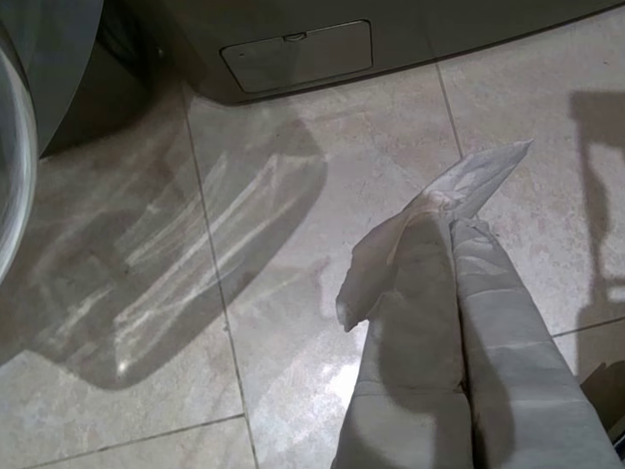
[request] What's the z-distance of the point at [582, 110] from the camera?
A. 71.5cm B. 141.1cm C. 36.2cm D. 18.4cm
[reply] A.
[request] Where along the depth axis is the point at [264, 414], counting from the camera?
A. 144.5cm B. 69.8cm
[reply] B.
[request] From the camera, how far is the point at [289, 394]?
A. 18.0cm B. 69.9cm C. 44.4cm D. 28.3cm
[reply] B.
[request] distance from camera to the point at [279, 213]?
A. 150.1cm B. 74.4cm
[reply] B.
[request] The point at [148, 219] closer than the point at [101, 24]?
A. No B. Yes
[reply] A.
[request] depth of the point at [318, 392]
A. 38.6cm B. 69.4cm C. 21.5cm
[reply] B.
